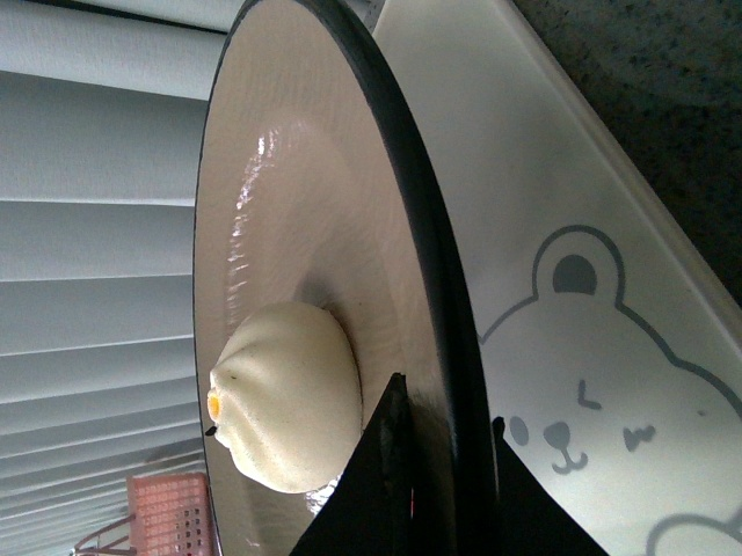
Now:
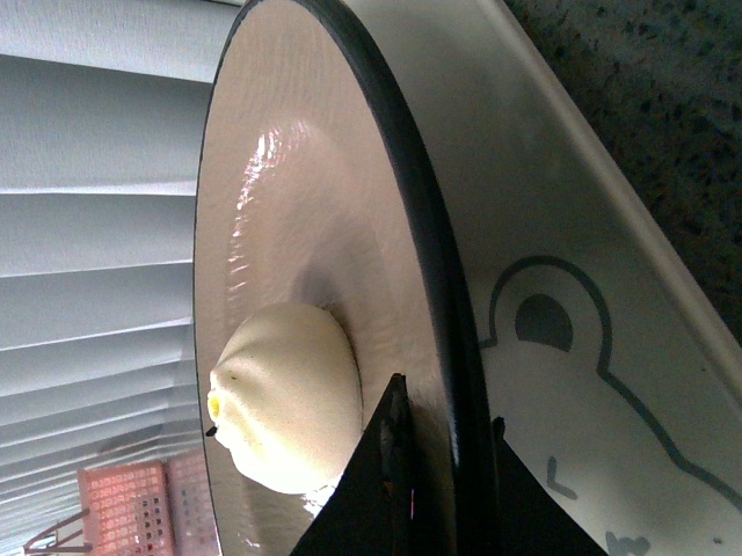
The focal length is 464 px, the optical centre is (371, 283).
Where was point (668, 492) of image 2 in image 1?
[667, 386]
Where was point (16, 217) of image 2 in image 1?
[113, 226]
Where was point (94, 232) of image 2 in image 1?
[174, 241]
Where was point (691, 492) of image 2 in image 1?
[682, 382]
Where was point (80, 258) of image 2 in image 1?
[160, 265]
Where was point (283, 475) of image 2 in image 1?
moved
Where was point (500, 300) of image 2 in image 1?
[540, 264]
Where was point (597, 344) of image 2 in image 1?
[614, 285]
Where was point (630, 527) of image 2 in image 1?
[641, 421]
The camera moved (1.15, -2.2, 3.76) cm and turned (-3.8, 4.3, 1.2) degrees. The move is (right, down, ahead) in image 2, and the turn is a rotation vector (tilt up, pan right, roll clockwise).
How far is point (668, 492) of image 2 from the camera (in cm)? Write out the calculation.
In image 1: (667, 386)
Lens distortion: small
With the camera's turn undone = (667, 386) rotated by (3.8, -4.3, -1.2) degrees = (619, 345)
Shift in y = 345 - 492 = -147 px
Pixels from centre = 345 - 283 = 62 px
Depth = (focal length * move down - pixels from centre * move ahead) / shift = (464 * (-2.2) - 62 * 3.76) / (-147) = (-1020.8 - 233.12) / (-147) = -1253.92 / (-147) = 8.5 cm
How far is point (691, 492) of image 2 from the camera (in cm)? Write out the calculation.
In image 1: (682, 382)
Lens distortion: small
With the camera's turn undone = (682, 382) rotated by (3.8, -4.3, -1.2) degrees = (632, 341)
Shift in y = 341 - 492 = -151 px
Pixels from centre = 341 - 283 = 58 px
Depth = (focal length * move down - pixels from centre * move ahead) / shift = (464 * (-2.2) - 58 * 3.76) / (-151) = (-1020.8 - 218.08) / (-151) = -1238.88 / (-151) = 8.2 cm
